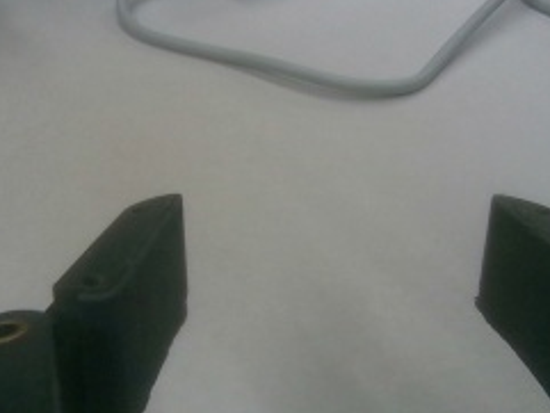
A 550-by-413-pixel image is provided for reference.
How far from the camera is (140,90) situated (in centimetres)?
27.1

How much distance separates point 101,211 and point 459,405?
16.2 cm

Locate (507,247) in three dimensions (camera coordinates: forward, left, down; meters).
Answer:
(0.089, -0.043, 0.007)

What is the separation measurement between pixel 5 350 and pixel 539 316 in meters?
0.079

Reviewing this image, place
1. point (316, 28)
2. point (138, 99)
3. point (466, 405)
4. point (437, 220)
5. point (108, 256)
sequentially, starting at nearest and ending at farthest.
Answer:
point (108, 256) → point (466, 405) → point (437, 220) → point (138, 99) → point (316, 28)

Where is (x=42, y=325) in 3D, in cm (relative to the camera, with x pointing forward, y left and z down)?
(6.7, 3.1, 1.6)

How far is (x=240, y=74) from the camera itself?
0.270 metres

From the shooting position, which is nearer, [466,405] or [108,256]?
[108,256]

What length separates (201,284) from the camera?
193mm

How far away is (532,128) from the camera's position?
22.3cm

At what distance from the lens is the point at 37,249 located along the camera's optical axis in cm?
21.2

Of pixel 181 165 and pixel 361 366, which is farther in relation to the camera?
pixel 181 165

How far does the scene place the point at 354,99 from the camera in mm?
249

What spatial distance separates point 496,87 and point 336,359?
0.160m

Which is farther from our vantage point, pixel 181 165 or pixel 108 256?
pixel 181 165

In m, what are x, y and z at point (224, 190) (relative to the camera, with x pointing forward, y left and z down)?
(0.221, 0.022, -0.007)

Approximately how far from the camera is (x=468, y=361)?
0.538 ft

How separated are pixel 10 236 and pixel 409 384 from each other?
0.572 feet

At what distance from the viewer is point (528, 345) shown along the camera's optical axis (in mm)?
84

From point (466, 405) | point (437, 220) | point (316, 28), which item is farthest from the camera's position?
point (316, 28)

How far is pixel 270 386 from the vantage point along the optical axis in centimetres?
16.7

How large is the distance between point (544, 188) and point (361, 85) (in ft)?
0.324

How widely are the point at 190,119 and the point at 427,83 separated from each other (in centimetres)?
12.2
